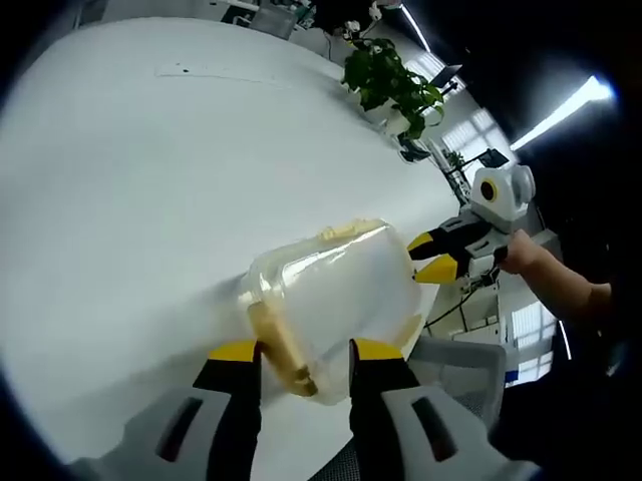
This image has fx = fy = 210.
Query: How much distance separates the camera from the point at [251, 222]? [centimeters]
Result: 20.0 centimeters, roughly.
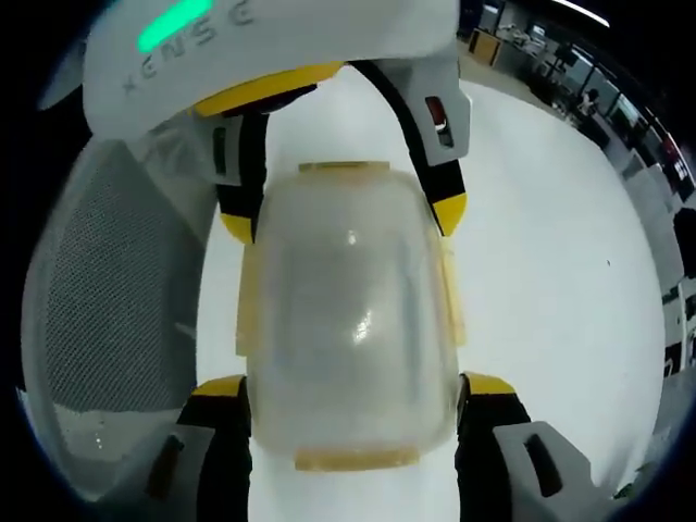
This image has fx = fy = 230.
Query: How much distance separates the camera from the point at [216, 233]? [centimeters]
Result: 20.9 centimeters, roughly.
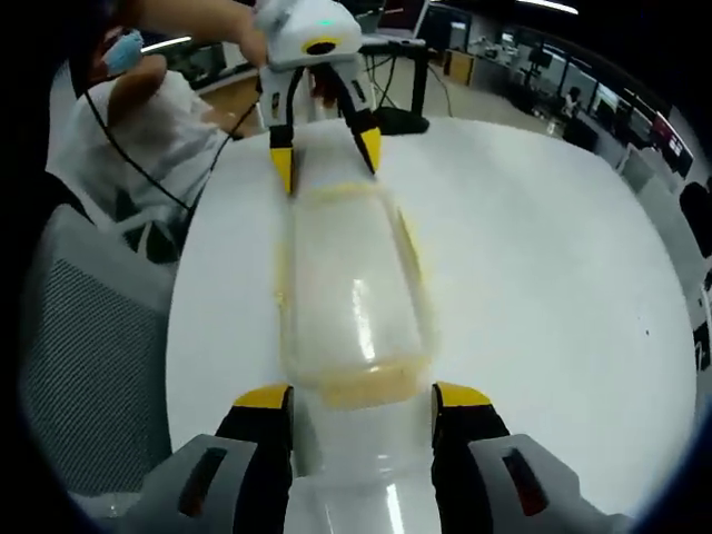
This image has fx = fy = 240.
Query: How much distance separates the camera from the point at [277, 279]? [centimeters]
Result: 18.8 centimeters, roughly.
